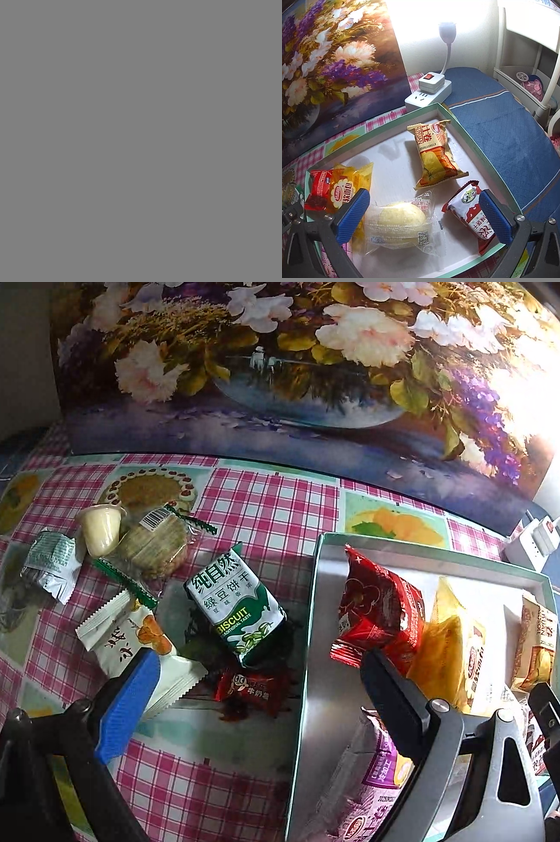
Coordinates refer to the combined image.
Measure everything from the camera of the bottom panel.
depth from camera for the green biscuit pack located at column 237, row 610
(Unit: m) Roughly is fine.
Depth: 0.16 m.
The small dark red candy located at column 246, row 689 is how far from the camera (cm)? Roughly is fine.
14 cm, roughly.
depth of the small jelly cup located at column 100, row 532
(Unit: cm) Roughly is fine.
17 cm or so.
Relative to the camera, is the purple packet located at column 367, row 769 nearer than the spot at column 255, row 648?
yes
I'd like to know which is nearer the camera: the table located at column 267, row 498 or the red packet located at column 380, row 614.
The red packet is the nearer one.
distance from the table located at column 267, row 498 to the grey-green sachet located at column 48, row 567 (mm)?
Roughly 202 mm in a straight line.
